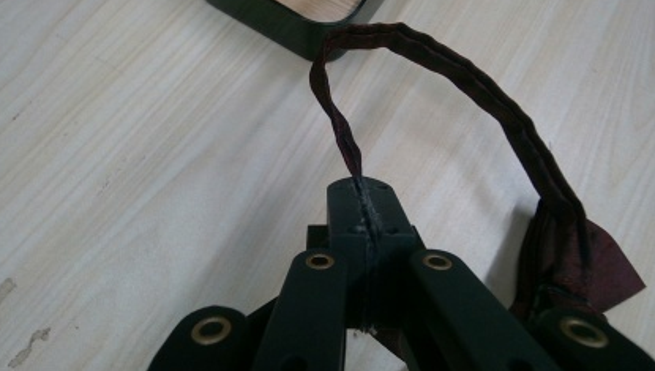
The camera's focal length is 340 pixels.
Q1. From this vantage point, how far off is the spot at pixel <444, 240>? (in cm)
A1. 16.8

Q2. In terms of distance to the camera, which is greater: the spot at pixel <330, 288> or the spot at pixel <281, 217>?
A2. spot at pixel <281, 217>

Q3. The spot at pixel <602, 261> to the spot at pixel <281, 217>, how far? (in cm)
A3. 15.7

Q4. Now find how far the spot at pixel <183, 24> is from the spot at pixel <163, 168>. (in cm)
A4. 8.3

